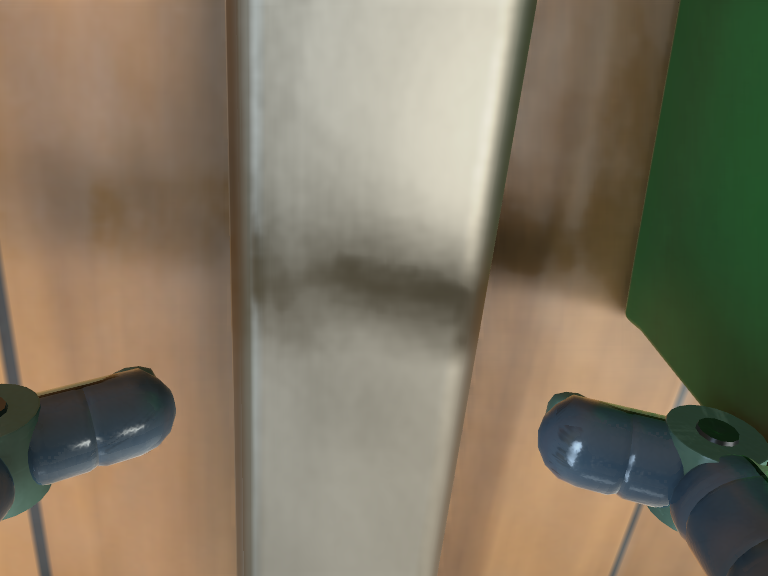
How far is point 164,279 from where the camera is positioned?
11.3 centimetres

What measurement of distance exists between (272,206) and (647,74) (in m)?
0.062

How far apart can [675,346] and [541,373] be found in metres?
0.030

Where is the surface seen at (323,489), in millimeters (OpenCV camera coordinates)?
(-10, 35, 109)

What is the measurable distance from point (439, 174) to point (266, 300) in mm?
31

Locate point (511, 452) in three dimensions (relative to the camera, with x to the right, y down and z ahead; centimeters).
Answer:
(2.7, 3.4, 13.3)

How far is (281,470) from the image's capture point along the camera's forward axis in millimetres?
107

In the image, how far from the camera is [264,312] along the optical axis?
0.309 feet

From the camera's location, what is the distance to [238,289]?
3.71 inches

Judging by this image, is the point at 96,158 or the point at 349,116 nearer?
the point at 349,116

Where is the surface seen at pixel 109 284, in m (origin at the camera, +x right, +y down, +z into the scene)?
(-0.049, -0.001, 0.113)

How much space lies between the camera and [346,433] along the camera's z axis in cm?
10.4

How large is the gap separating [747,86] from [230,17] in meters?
0.064

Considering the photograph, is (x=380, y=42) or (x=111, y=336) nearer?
(x=380, y=42)

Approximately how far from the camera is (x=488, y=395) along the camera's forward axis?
12.6 centimetres

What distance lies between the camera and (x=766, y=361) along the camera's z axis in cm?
7.6

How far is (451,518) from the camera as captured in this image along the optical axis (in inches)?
5.52

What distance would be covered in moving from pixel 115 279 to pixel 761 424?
0.102 meters

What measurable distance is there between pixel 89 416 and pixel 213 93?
0.053 metres

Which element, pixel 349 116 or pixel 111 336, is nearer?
pixel 349 116

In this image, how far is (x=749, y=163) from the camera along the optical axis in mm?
78
